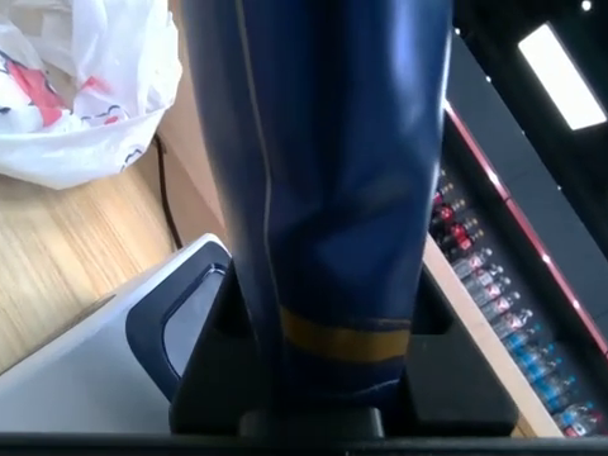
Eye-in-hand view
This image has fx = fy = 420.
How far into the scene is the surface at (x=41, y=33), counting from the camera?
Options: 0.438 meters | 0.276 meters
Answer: 0.276 meters
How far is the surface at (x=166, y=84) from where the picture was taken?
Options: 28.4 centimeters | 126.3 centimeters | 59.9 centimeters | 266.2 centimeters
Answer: 28.4 centimeters
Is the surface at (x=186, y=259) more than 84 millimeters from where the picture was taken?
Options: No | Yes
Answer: Yes
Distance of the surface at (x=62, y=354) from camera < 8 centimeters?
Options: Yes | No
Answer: No
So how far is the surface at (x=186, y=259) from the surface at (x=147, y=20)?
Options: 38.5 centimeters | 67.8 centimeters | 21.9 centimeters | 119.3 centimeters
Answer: 21.9 centimeters
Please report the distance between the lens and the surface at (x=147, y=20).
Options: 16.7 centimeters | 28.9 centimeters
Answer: 28.9 centimeters
